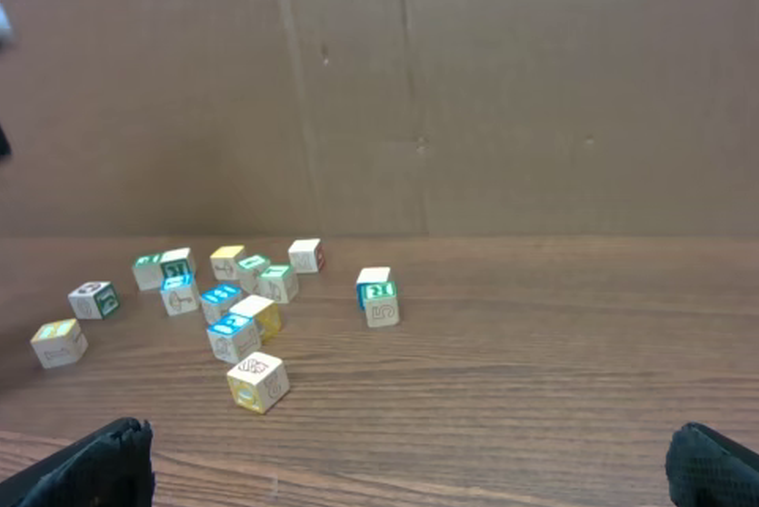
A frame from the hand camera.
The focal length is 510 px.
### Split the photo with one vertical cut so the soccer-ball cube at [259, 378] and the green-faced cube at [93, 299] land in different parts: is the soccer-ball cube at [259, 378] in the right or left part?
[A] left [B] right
B

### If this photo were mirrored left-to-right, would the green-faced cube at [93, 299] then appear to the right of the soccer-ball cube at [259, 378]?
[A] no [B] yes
B

